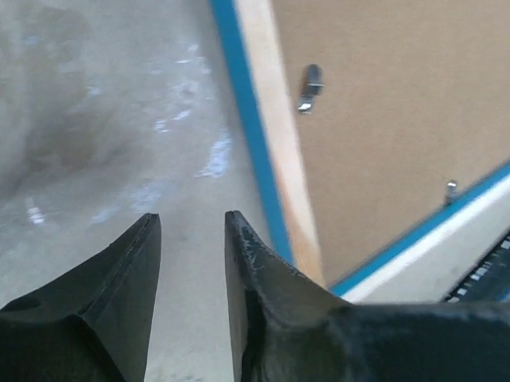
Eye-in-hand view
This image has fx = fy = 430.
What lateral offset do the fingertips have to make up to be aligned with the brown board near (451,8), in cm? right: 13.0 cm
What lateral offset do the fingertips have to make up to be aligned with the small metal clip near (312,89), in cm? right: 5.2 cm
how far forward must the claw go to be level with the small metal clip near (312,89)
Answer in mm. 68 mm
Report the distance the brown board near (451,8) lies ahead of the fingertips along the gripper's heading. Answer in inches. 4.7 in
